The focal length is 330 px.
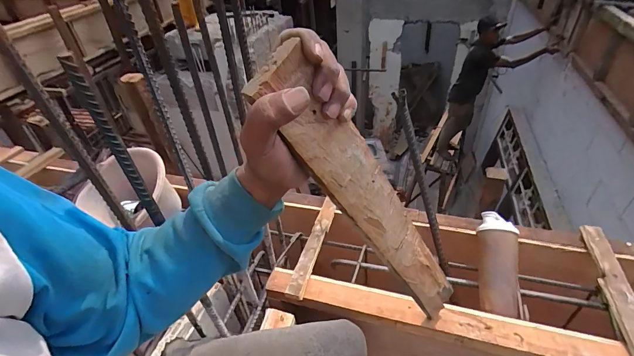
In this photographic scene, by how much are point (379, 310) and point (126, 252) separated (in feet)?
1.567

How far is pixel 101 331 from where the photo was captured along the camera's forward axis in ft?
1.064

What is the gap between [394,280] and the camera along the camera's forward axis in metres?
0.786

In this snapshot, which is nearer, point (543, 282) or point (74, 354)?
point (74, 354)

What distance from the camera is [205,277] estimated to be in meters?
0.346

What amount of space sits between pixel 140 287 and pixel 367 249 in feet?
1.946

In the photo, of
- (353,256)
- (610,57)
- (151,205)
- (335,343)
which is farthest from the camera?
(610,57)

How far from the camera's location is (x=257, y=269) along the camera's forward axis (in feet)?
2.676

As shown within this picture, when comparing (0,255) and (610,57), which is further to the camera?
(610,57)

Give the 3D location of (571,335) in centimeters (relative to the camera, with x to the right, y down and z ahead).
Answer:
(45.3, 28.1, 59.0)

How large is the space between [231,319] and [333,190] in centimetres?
63.3

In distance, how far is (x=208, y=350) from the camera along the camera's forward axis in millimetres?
521

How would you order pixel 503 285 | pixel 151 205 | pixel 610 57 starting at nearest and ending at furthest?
pixel 151 205, pixel 503 285, pixel 610 57

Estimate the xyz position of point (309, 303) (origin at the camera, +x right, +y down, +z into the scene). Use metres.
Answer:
(-0.016, 0.261, 0.686)

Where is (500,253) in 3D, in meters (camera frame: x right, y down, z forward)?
(0.390, 0.161, 0.705)

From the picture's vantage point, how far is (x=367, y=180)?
33.6 centimetres

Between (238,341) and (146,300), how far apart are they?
0.248 m

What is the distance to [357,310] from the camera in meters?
0.658

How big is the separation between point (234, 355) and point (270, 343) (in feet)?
0.186

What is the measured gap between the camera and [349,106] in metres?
0.279

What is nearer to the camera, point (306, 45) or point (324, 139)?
point (306, 45)

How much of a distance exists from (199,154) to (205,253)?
0.573ft

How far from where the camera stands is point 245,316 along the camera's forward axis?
0.797 m
